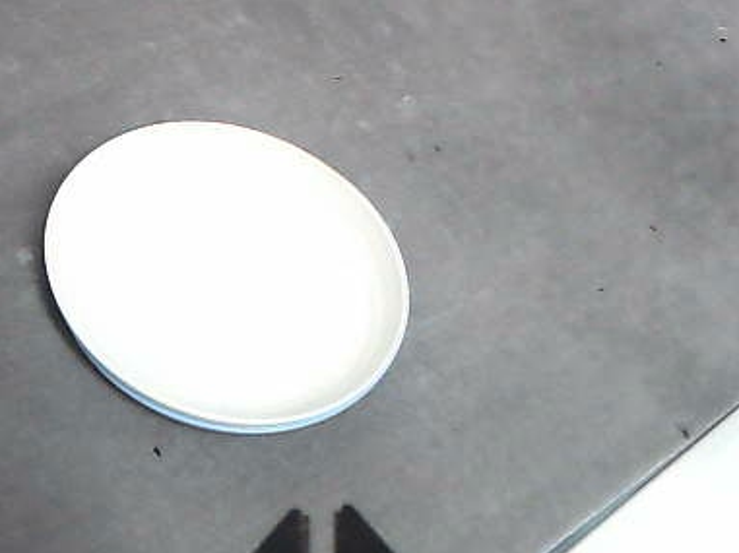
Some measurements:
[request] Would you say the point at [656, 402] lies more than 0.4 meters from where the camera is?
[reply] Yes.
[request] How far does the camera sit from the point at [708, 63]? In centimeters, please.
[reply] Approximately 77.7 centimeters.
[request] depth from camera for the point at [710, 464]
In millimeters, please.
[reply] About 539 millimeters from the camera.
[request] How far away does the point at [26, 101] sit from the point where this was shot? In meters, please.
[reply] 0.540 meters from the camera.
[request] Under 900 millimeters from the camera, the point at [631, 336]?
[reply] Yes.
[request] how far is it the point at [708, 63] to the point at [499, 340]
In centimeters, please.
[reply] Estimated: 38.0 centimeters.
